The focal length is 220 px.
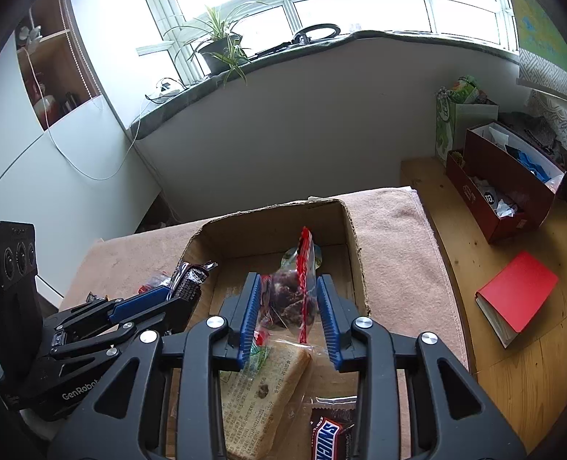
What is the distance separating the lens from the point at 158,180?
0.829m

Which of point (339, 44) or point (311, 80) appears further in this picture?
point (311, 80)

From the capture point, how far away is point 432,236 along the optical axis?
198mm

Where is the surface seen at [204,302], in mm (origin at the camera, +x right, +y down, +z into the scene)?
(-87, 80, 225)

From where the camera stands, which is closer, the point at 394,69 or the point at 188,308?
the point at 188,308

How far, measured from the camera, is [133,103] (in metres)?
0.669

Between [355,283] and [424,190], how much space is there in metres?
0.551

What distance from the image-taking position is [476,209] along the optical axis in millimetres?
416

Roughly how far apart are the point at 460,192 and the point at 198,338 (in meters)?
0.704

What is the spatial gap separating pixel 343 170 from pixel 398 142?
22.1 centimetres

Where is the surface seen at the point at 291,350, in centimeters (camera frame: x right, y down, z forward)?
(0.6, 8.8, 14.6)

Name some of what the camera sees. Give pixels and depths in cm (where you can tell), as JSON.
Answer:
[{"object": "box", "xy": [358, 262], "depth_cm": 15.5}, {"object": "green bag", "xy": [447, 121], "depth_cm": 47.9}, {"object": "wrapped bread slice", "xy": [259, 397], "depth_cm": 12.4}, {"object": "pink cloth", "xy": [390, 226], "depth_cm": 23.3}, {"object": "red book", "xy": [518, 295]}]

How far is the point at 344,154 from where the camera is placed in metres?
0.693

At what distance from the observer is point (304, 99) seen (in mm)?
567

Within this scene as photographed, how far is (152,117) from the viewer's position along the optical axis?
24.18 inches

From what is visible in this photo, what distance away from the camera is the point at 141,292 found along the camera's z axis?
0.251 metres

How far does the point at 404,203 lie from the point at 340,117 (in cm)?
47.4

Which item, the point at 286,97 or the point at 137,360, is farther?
the point at 286,97
